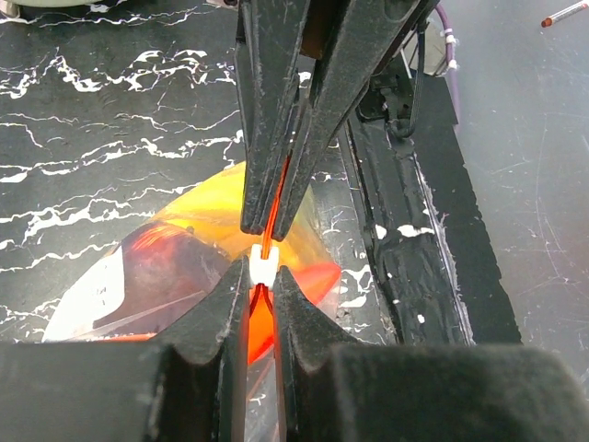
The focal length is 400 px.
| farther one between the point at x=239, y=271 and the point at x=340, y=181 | the point at x=340, y=181 |
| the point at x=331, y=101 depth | 11.5 centimeters |
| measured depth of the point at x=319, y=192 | 42.1 centimeters |
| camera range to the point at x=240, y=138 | 42.7 centimeters |
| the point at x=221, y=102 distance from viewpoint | 43.7 centimeters |
